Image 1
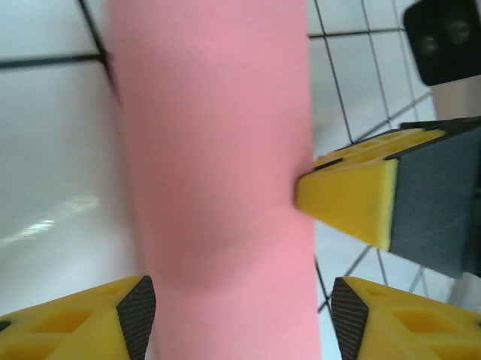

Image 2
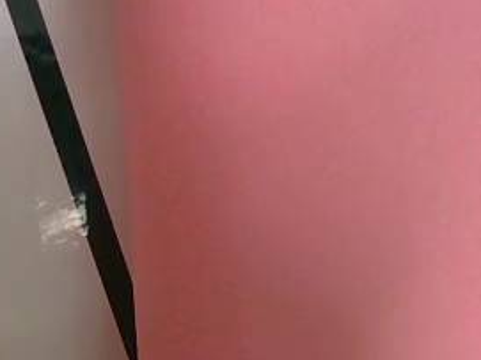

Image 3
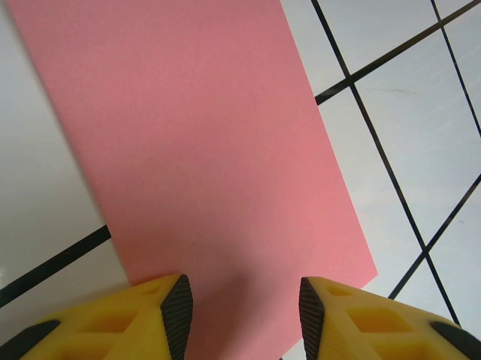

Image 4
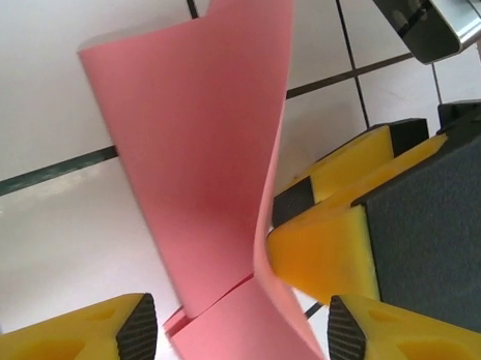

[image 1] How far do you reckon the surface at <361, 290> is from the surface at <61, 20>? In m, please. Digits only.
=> 0.147
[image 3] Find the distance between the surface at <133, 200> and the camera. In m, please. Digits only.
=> 0.090
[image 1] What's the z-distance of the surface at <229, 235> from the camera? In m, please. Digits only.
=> 0.120
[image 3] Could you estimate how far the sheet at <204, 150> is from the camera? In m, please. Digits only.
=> 0.102
